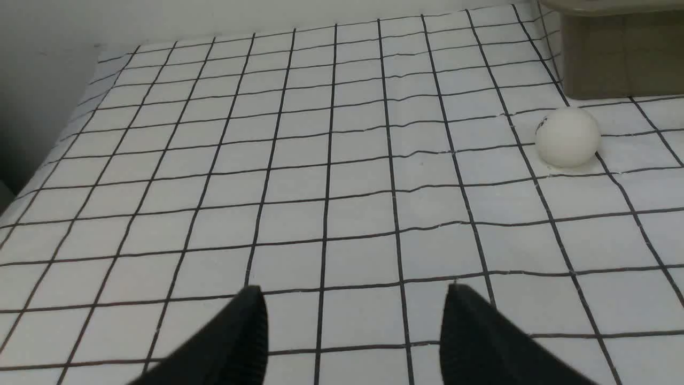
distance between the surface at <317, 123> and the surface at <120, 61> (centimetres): 28
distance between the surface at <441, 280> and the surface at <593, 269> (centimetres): 8
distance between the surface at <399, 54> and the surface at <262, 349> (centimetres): 41
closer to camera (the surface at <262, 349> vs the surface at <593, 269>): surface at <262, 349>
